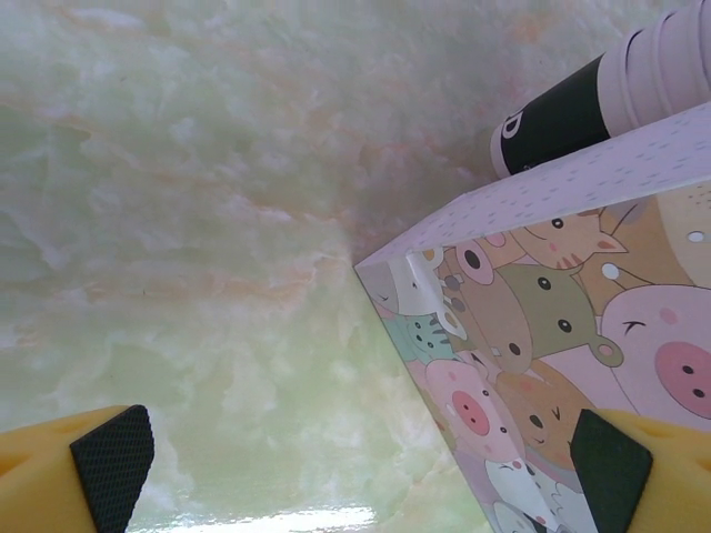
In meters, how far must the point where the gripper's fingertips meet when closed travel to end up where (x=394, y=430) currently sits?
0.181

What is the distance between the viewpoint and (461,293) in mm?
193

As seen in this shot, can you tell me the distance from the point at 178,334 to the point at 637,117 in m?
0.267

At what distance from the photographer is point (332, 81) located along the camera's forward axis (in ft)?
0.895

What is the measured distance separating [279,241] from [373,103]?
11.8cm

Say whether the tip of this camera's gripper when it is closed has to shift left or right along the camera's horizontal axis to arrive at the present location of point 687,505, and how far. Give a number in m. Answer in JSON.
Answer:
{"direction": "right", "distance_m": 0.047}

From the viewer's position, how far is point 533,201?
170 mm

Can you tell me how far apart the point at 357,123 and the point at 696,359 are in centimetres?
21.7

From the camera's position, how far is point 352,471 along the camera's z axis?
243mm

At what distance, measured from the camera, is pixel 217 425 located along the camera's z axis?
0.692 ft

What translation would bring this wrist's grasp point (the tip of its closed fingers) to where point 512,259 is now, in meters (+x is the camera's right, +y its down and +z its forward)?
(0.057, -0.032, 0.065)

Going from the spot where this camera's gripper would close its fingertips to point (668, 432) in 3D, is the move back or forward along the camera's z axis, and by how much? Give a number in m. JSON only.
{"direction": "back", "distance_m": 0.019}

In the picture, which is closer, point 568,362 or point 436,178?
point 568,362

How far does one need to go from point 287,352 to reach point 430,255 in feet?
0.310

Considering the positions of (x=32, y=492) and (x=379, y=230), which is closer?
(x=32, y=492)

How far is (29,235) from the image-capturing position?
0.601ft

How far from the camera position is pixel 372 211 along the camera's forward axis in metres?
0.275

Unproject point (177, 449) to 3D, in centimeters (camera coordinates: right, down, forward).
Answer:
(-8.3, 8.5, 20.1)

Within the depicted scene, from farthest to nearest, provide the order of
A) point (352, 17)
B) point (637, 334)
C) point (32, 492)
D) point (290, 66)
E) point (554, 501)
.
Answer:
1. point (352, 17)
2. point (290, 66)
3. point (554, 501)
4. point (637, 334)
5. point (32, 492)

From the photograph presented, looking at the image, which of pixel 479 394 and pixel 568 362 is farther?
pixel 479 394

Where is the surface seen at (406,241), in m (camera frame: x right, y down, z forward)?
(0.028, -0.014, 0.243)

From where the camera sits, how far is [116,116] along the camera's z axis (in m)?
0.207

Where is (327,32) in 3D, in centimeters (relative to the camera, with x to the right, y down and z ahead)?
(-1.8, -14.8, 27.6)

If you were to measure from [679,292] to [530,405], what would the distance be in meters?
0.093

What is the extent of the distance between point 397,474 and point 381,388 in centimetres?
5.2

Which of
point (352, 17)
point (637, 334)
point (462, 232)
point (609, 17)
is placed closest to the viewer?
point (637, 334)

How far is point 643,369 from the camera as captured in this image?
138 millimetres
